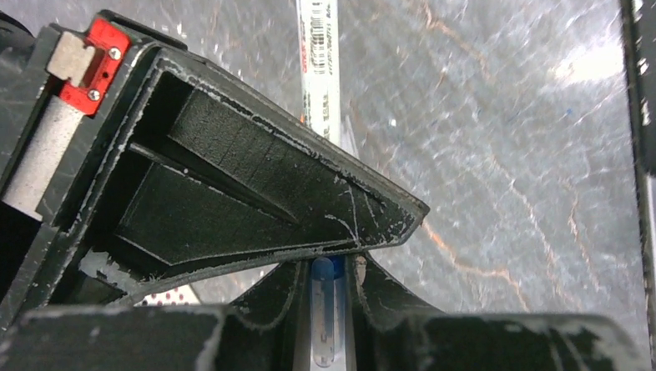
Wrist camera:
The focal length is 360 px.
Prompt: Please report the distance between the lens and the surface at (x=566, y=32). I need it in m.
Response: about 0.237 m

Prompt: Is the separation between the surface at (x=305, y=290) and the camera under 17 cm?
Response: yes

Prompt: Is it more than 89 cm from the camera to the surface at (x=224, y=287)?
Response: no

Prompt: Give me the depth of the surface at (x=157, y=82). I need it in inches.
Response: about 3.2 in

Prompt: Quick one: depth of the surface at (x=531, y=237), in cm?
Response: about 30.4 cm

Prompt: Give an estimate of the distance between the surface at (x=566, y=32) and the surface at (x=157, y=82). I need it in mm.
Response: about 262 mm

